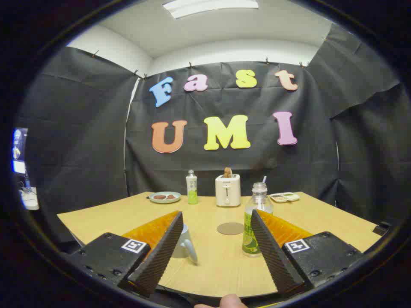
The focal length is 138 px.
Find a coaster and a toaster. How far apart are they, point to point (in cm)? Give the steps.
Coaster: pixel (231, 228), depth: about 41.1 cm
Toaster: pixel (228, 190), depth: about 64.6 cm
Gap in the image plane: about 9.6 cm
Depth gap = 64.6 - 41.1 = 23.5 cm
Distance = sqrt(gap in the image plane^2 + depth gap^2) = sqrt(9.6^2 + 23.5^2) = 25.4 cm
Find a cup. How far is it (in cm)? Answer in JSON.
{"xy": [185, 246], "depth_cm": 20.6}
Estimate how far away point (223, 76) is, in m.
1.053
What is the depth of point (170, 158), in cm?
100.5
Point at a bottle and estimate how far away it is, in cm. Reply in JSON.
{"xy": [250, 239], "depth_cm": 23.2}
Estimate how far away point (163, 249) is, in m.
0.074
